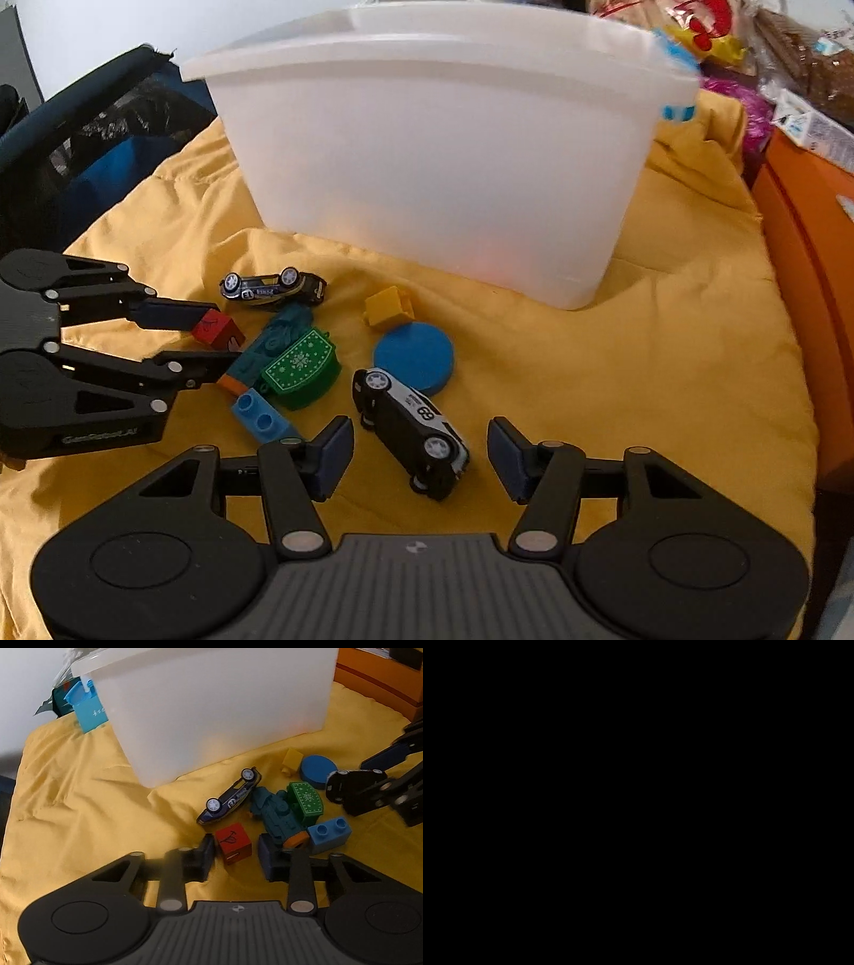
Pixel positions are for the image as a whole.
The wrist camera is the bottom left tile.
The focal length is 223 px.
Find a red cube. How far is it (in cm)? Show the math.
Position in the image: (232, 842)
Opposite edges: (226, 827), (241, 860)
Apparent size = √((241 - 226)² + (860 - 827)²) = 36 px
Physical size ≈ 2.6 cm
Depth = focal length · physical size / apparent size = 223 · 2.6 / 36 = 16.1 cm
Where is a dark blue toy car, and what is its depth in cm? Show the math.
Position in the image: (230, 796)
Opposite edges: (199, 823), (259, 772)
Apparent size = √((259 - 199)² + (823 - 772)²) = 79 px
Physical size ≈ 6.4 cm
Depth = focal length · physical size / apparent size = 223 · 6.4 / 79 = 18.1 cm
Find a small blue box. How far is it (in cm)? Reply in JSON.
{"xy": [87, 709], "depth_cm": 29.4}
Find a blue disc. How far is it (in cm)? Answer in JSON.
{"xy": [318, 771], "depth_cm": 20.5}
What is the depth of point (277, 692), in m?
0.20
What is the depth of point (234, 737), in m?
0.22
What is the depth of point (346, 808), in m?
0.17
